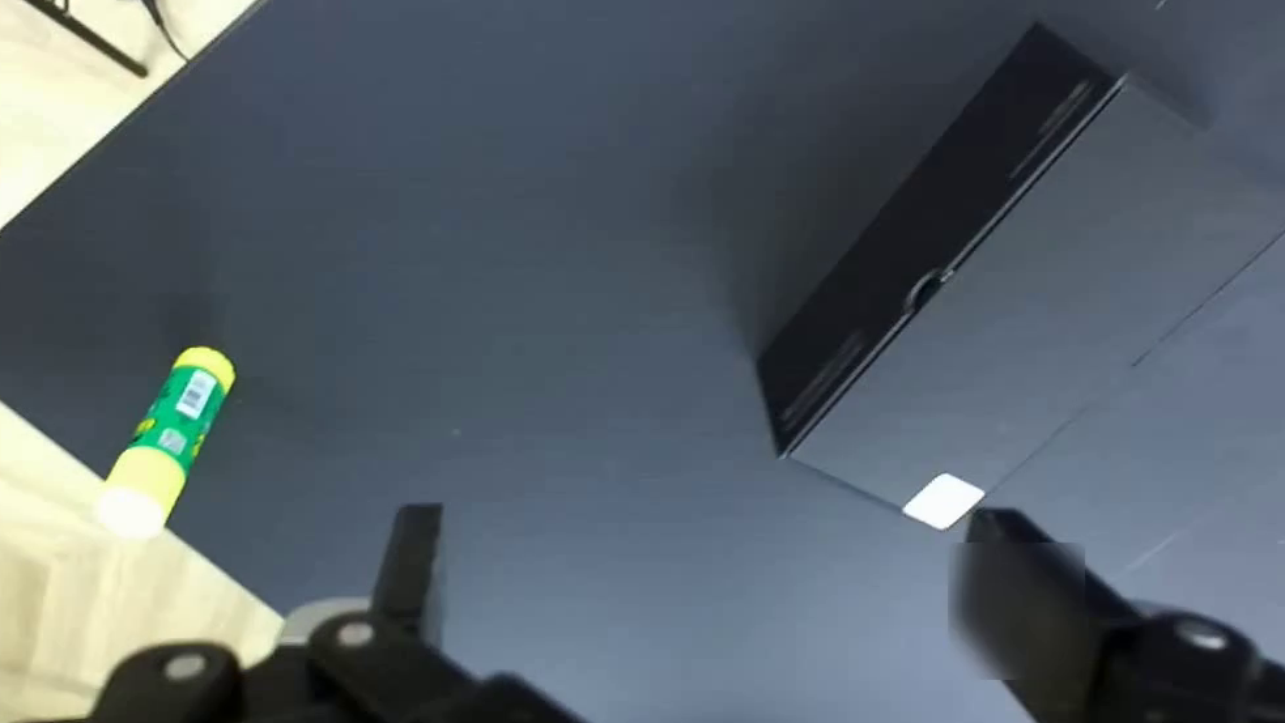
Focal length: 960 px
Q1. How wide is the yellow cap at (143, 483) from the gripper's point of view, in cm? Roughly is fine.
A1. Something like 3cm.

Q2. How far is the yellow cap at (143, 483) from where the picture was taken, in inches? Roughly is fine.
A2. About 17in from the camera.

